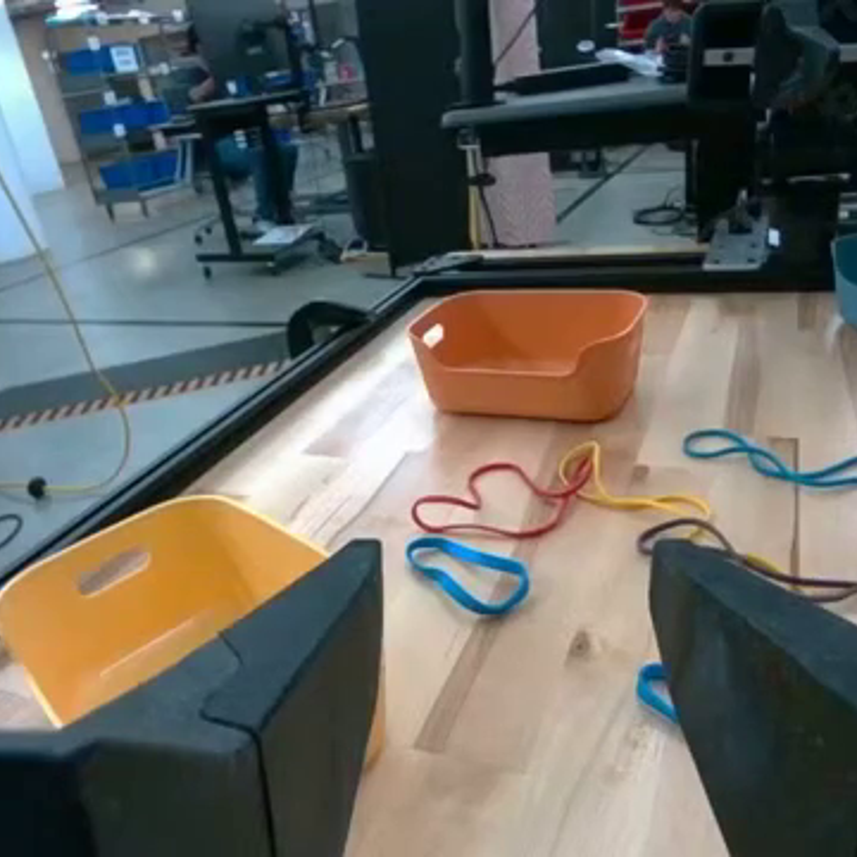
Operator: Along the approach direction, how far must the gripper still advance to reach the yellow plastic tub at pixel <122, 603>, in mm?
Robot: 200 millimetres.
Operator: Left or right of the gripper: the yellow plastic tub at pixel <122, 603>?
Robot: Left.
